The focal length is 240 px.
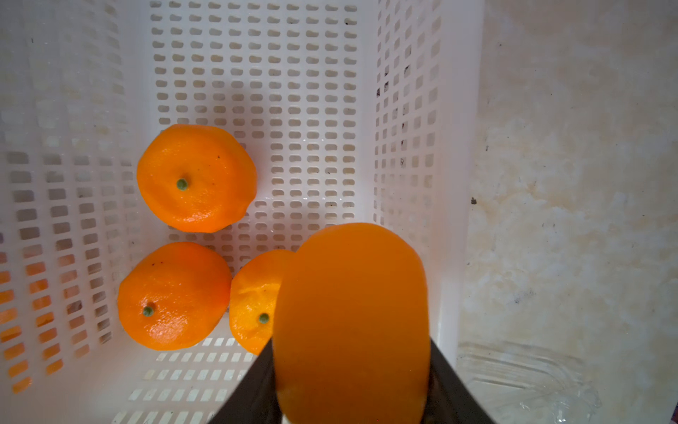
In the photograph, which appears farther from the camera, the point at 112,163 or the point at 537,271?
the point at 537,271

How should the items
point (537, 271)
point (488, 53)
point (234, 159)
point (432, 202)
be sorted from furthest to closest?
point (537, 271), point (488, 53), point (234, 159), point (432, 202)

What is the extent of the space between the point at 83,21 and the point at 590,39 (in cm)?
40.4

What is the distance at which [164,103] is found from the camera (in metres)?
0.207

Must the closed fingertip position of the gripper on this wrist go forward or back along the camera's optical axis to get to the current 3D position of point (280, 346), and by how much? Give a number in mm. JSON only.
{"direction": "back", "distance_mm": 24}

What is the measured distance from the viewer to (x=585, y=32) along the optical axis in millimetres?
214

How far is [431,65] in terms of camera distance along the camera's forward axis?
0.417 ft

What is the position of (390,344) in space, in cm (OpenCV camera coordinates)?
(1.5, 3.7, 6.9)

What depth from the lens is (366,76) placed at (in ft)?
0.688

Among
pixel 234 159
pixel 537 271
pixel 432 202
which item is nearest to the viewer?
pixel 432 202

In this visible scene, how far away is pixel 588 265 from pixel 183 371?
401 mm

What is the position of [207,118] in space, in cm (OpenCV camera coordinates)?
(-11.8, -7.5, 21.1)

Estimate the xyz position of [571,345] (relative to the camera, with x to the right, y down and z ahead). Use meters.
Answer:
(0.242, 0.134, 0.248)

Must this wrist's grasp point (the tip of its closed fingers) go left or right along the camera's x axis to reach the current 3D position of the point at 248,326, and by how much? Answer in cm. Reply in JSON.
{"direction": "left", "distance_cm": 6.8}

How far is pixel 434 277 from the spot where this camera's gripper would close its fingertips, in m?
0.062

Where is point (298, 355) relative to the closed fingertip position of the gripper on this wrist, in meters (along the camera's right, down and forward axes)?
(-0.013, -0.011, -0.026)

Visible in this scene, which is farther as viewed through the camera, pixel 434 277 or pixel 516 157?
pixel 516 157

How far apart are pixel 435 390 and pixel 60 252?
0.233m

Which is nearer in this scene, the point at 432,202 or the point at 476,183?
the point at 432,202

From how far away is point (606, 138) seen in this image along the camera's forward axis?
0.225 meters

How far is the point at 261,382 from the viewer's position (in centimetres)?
6.4

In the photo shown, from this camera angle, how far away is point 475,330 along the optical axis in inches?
9.58

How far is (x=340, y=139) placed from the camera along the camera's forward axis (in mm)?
216

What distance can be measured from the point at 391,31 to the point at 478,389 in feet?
1.077

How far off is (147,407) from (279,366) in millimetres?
208

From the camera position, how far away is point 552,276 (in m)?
0.239

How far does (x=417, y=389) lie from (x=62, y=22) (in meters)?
0.264
